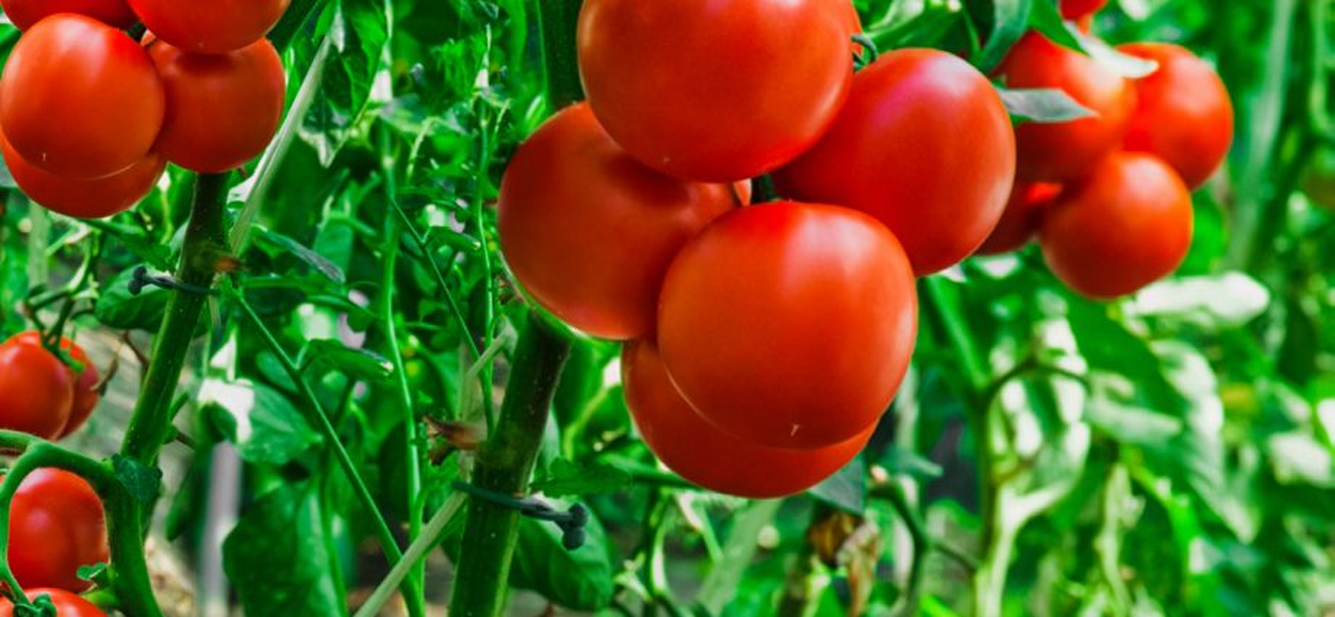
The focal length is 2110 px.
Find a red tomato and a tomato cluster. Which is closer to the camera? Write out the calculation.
Red tomato: pixel (788, 324), depth ≈ 57.0 cm
Tomato cluster: pixel (1115, 163), depth ≈ 91.7 cm
Comparison: 57.0 < 91.7
Closer to the camera: red tomato
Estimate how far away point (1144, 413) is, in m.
1.183
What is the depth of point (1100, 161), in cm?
91.0
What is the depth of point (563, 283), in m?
0.590
